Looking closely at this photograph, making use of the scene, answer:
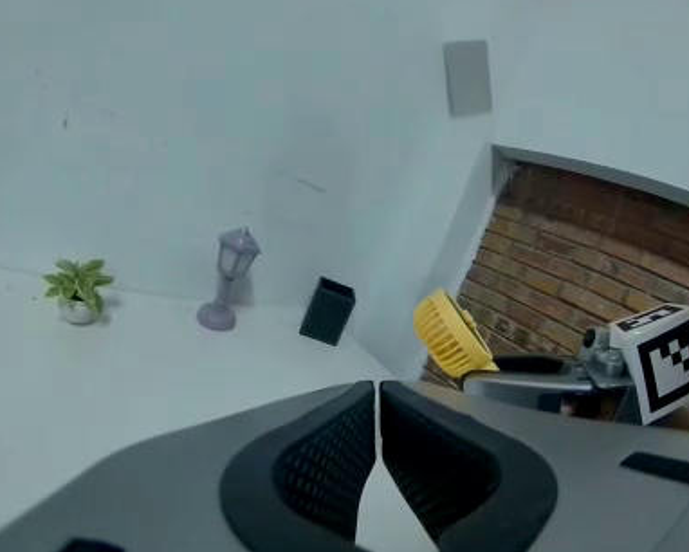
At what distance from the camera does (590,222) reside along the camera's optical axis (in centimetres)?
59.5

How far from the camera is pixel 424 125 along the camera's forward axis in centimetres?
70.9

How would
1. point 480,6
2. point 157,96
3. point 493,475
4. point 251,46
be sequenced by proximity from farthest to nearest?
point 480,6 → point 251,46 → point 157,96 → point 493,475

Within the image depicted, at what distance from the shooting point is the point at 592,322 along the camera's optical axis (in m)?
0.573

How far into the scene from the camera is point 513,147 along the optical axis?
2.109 ft

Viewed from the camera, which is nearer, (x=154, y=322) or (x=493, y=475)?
(x=493, y=475)

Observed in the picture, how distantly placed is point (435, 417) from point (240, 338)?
1.585 feet

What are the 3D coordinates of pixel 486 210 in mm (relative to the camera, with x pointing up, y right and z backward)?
(216, 471, -816)

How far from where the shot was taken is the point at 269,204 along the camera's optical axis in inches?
21.78

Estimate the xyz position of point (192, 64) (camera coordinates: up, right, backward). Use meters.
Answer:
(0.344, -0.264, -0.349)

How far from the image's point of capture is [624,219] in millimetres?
522

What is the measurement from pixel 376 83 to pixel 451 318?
24.36 inches

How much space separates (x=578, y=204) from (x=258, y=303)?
93.3 centimetres

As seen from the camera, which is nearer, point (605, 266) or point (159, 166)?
point (159, 166)

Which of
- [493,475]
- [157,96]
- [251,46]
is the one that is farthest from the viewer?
[251,46]

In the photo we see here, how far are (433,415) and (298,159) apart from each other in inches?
22.34

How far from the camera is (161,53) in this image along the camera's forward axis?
1.028 ft

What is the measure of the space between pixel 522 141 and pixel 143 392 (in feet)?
3.197

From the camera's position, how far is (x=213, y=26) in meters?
0.333

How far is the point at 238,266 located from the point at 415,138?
1.964ft

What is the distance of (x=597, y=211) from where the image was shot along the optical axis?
580 millimetres

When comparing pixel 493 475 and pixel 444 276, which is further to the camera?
pixel 444 276

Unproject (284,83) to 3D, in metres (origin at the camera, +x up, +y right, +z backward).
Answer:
(0.370, -0.125, -0.453)
